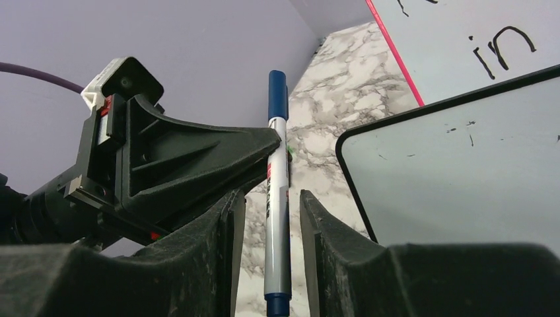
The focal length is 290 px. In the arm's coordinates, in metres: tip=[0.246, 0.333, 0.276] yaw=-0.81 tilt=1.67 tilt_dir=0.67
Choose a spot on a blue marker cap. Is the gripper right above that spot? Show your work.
Blue marker cap: pixel (277, 76)
Spot straight below the gripper: below the image
Offset right in the image ≈ 0.022 m
Offset up in the image ≈ 0.071 m
Image right, in the arm's axes = (cos(yaw), sin(yaw)) = (cos(-0.81), sin(-0.81)) = (0.689, -0.724)
Image up, in the arm's axes = (-sin(yaw), cos(yaw)) = (0.724, 0.689)
Move = offset right × image right + offset up × image up = 0.022 × (0.689, -0.724) + 0.071 × (0.724, 0.689) = (0.067, 0.033) m
Target = tip + move = (0.246, 0.333) + (0.067, 0.033) = (0.313, 0.366) m
Distance to move = √(0.067² + 0.033²) = 0.075 m
Lined up (within 0.02 m)? 0.075 ≥ 0.02, so no
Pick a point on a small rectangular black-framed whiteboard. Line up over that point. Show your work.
Small rectangular black-framed whiteboard: pixel (450, 165)
Spot straight below the gripper: below the image
Offset right in the image ≈ 0.081 m
Offset up in the image ≈ 0.047 m
Image right, in the arm's axes = (cos(yaw), sin(yaw)) = (cos(-0.81), sin(-0.81)) = (0.689, -0.724)
Image up, in the arm's axes = (-sin(yaw), cos(yaw)) = (0.724, 0.689)
Move = offset right × image right + offset up × image up = 0.081 × (0.689, -0.724) + 0.047 × (0.724, 0.689) = (0.090, -0.026) m
Target = tip + move = (0.246, 0.333) + (0.090, -0.026) = (0.336, 0.307) m
Distance to move = √(0.090² + (-0.026)²) = 0.094 m
Lined up before moving (within 0.02 m)? 0.094 ≥ 0.02, so no
